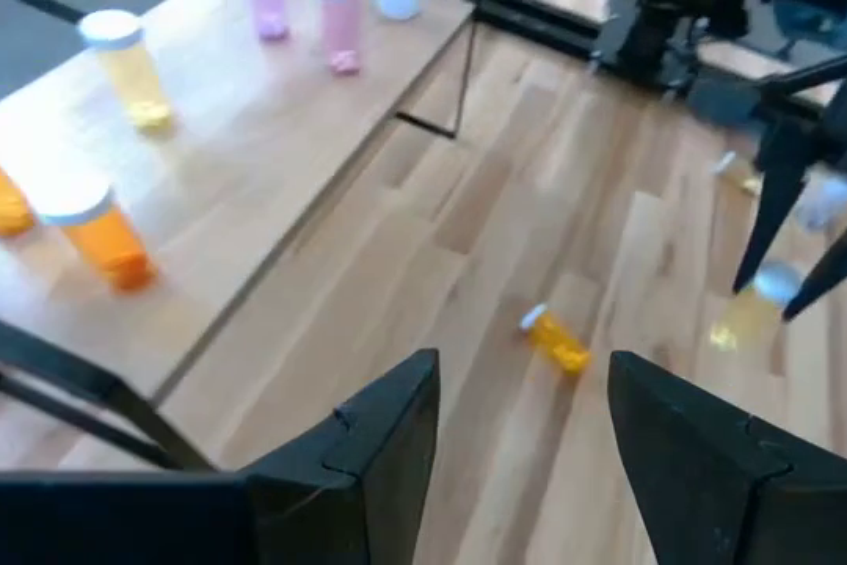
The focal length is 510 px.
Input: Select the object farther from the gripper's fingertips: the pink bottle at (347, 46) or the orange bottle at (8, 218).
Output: the pink bottle
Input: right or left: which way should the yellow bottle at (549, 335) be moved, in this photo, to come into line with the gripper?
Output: left
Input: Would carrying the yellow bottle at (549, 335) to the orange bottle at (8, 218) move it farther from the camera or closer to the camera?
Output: closer
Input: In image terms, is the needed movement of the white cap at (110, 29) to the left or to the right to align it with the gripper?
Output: right
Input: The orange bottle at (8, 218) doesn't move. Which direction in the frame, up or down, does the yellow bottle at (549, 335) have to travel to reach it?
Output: up
